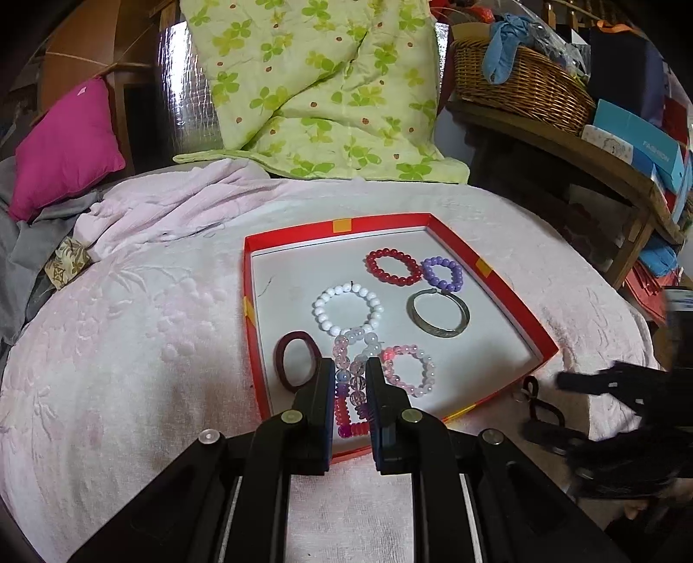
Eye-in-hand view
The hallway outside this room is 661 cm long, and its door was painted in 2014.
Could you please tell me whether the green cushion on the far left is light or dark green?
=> Neither, it's bright pink.
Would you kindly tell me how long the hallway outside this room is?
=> The hallway is 661 cm long.
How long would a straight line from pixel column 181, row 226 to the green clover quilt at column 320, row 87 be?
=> 61.6 cm
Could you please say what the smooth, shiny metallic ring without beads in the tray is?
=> It is a metal bangle.
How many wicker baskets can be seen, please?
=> One wicker basket.
